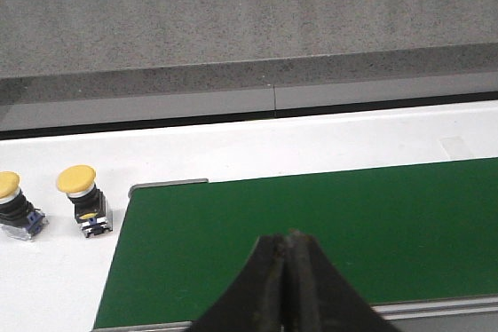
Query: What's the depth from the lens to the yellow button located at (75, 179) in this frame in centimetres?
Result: Roughly 44.1 cm.
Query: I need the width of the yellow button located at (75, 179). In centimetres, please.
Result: Roughly 3.6 cm.
